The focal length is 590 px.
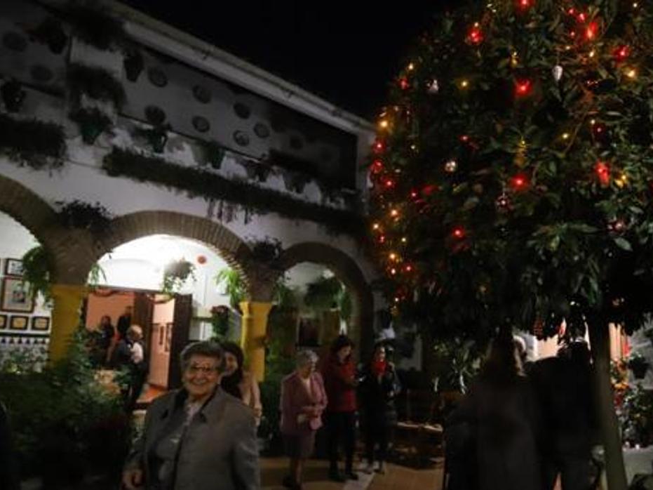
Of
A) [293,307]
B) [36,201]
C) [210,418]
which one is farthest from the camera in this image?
[293,307]

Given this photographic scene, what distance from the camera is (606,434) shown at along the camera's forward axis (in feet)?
11.8

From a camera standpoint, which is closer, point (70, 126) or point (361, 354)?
point (70, 126)

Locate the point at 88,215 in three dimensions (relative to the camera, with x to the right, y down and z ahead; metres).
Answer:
(-2.92, -0.36, 7.51)

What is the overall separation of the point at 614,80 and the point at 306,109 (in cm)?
812

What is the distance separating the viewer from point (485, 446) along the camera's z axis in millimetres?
3680

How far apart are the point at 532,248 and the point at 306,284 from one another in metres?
9.37

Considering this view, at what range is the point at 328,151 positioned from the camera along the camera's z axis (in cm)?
1179

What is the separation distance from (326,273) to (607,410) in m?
9.06

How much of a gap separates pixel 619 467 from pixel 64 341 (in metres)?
6.22

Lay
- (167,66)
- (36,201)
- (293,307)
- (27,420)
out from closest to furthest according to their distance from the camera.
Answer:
(27,420), (36,201), (167,66), (293,307)

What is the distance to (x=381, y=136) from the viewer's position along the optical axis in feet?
13.5

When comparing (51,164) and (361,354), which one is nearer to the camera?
(51,164)

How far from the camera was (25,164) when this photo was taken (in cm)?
723

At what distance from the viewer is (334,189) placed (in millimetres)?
10926

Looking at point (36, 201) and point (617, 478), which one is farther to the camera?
point (36, 201)

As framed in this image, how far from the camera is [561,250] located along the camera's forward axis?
9.53 ft

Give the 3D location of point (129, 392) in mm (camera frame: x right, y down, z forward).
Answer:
(-2777, 2091, 8606)

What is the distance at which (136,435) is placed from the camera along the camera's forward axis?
737cm

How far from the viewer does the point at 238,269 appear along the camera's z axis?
9489mm

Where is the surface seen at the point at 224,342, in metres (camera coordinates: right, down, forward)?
(-0.82, 0.79, 4.84)

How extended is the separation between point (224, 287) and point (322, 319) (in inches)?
94.3

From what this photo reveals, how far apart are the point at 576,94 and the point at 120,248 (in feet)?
26.9
